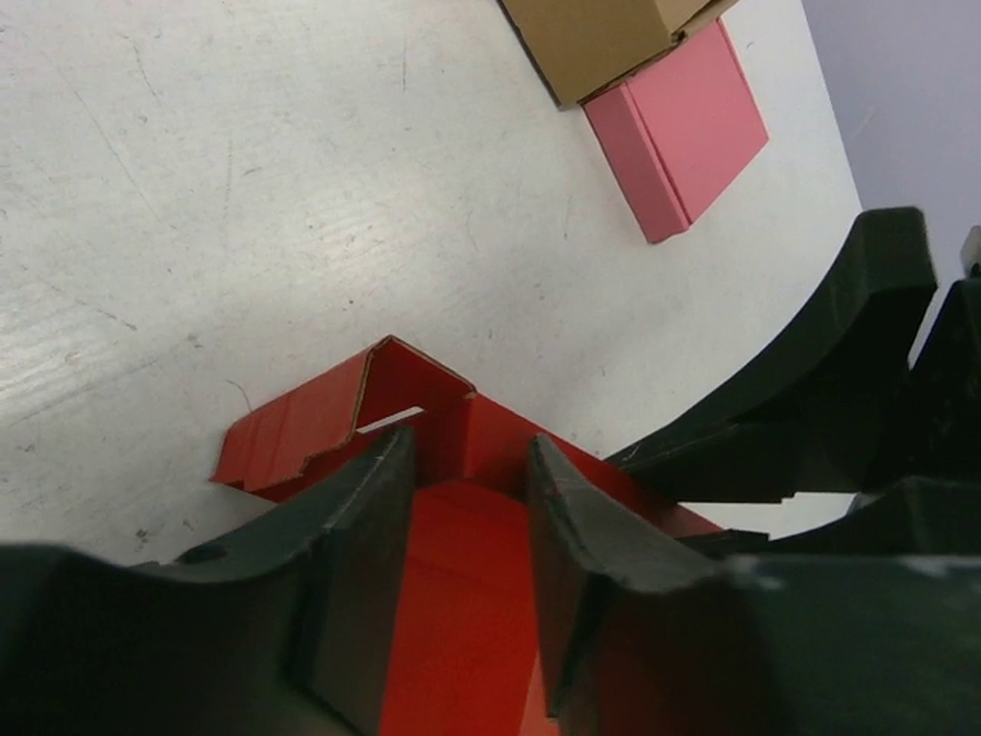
**Is the small pink box located at 679,129 within 60 centimeters of the gripper's fingertips, taking the shortest straight path? Answer yes or no.**
yes

**To bring the brown box located at 584,45 into line with the stationary gripper, toward which side of the picture should it be moved?**
left

**Picture the gripper moving 12 centimeters forward the way it points: would its fingertips end up past the brown box located at 584,45? Answer yes or no.**
no

